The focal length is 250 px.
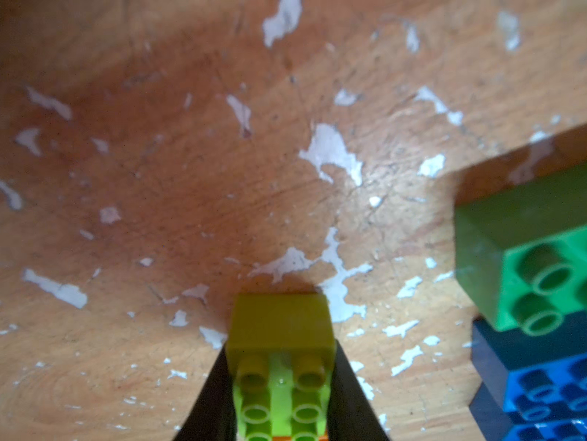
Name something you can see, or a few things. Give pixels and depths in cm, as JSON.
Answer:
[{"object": "lime brick", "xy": [280, 328], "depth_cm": 7.5}]

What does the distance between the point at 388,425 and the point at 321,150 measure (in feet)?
0.550

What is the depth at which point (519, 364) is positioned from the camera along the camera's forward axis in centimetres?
8.9

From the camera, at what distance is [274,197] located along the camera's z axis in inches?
2.62

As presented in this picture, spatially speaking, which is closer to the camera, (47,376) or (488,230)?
(488,230)

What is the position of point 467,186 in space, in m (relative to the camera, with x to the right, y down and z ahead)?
(0.048, -0.009, 0.071)

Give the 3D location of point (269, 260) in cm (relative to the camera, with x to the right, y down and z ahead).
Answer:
(-0.8, 1.2, 7.8)

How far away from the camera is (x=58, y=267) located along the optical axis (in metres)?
0.072

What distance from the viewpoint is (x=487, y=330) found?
0.328ft

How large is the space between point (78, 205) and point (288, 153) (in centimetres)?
5.7

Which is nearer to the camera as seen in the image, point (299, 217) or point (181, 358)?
point (299, 217)

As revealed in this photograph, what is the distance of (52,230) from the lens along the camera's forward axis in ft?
0.215

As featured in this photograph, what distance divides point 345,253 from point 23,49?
3.42 inches

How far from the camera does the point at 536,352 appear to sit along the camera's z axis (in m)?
0.089

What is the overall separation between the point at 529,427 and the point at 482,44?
149 millimetres

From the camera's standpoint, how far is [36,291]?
3.00 inches

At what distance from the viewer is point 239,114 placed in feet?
0.180

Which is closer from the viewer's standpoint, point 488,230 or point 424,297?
point 488,230
